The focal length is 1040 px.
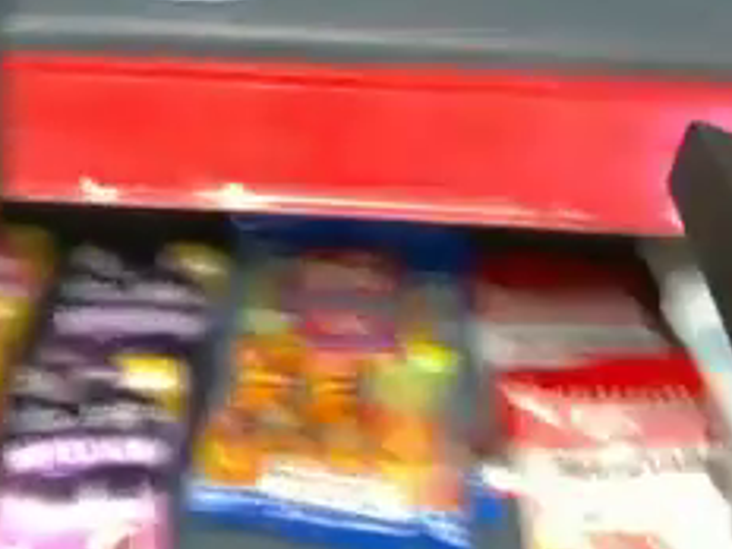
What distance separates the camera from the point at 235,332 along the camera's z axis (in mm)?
664

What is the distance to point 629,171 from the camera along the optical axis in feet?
0.920

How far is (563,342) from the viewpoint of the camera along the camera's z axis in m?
0.689

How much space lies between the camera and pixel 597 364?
0.674 meters

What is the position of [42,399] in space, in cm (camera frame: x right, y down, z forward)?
(-20.6, 8.0, 64.5)

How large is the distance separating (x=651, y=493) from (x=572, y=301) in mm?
138

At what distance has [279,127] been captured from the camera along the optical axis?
0.271 metres

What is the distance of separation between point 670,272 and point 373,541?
265mm

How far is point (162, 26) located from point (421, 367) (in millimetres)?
425

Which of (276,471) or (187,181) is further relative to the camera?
(276,471)

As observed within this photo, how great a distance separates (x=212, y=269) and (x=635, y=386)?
10.86 inches

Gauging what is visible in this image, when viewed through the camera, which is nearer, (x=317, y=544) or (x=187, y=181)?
(x=187, y=181)

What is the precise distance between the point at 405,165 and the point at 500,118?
0.088 ft

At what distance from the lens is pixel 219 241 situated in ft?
2.361

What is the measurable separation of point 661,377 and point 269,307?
0.242 meters

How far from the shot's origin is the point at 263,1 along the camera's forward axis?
0.914ft

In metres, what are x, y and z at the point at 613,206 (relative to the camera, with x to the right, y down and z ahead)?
(0.063, -0.018, 0.284)

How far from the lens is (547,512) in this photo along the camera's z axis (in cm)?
62.7

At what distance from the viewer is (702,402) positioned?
25.98 inches

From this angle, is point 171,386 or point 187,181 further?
point 171,386

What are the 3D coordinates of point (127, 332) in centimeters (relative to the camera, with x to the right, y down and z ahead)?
(-15.8, 3.9, 67.6)
